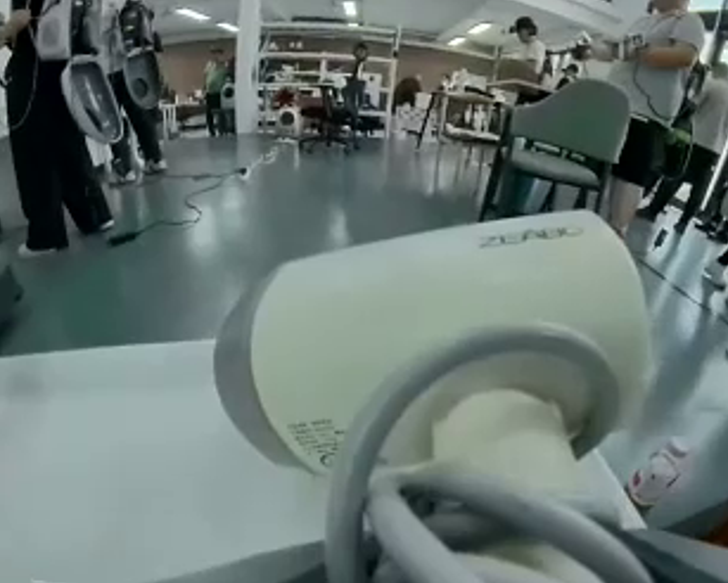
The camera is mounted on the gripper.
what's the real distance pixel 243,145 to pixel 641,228 4.28 m.
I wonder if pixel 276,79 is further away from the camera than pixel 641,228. Yep.
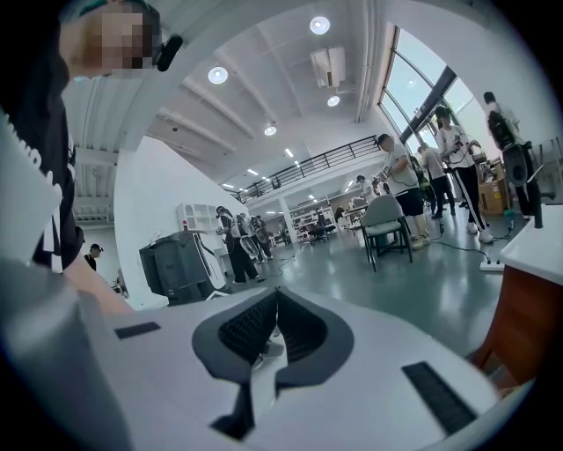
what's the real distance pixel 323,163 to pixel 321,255 4.71 m.
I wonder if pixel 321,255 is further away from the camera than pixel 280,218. Nope.
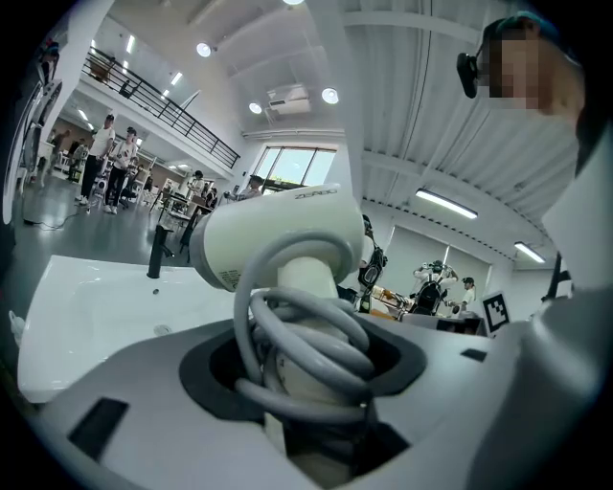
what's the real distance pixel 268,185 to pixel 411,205 4.86 m.
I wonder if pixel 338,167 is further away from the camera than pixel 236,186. Nope.
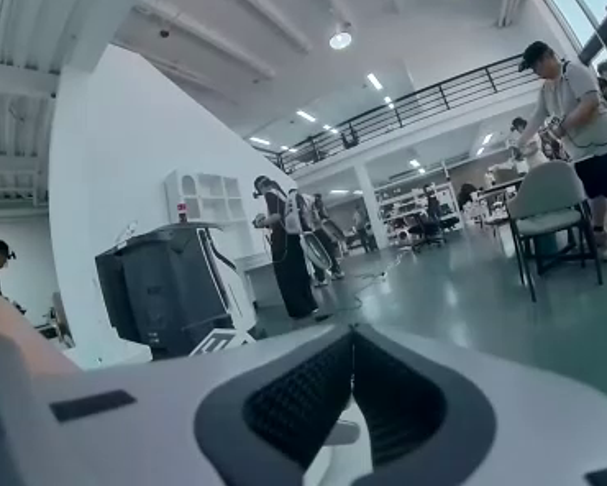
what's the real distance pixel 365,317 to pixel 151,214 2.45 m.
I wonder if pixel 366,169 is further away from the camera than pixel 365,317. Yep.
